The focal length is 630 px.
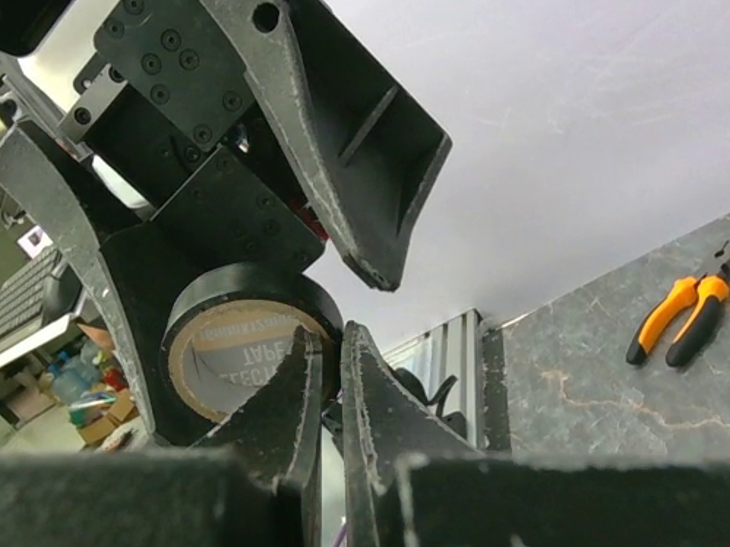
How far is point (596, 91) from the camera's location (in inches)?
28.11

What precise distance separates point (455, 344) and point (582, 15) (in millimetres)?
408

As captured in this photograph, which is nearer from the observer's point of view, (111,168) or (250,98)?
(250,98)

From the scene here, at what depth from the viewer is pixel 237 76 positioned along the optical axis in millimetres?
195

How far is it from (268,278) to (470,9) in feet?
2.101

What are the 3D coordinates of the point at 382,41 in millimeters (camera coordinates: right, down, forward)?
(20, -266, 721)

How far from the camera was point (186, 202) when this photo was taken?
0.211 m

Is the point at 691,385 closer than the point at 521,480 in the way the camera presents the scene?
No

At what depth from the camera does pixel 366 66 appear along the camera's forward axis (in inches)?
7.26

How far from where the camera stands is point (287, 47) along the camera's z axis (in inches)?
6.24

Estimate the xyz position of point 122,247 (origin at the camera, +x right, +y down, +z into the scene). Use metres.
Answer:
(-0.074, -0.008, 0.191)

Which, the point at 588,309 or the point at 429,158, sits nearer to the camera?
the point at 429,158

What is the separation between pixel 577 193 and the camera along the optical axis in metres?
0.771

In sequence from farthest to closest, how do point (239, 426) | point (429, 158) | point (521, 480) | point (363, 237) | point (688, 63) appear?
point (688, 63) → point (429, 158) → point (363, 237) → point (239, 426) → point (521, 480)

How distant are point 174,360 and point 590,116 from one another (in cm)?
68.7

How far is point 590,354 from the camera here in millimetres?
635

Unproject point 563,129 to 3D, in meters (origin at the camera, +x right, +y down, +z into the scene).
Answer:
(0.230, -0.167, 0.738)

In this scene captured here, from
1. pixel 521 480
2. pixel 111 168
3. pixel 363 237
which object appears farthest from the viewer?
pixel 111 168

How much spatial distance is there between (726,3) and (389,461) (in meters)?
0.755

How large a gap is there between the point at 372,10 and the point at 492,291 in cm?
38.5

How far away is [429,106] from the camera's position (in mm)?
746

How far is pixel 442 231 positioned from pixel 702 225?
0.966ft

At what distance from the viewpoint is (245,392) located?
0.152 meters
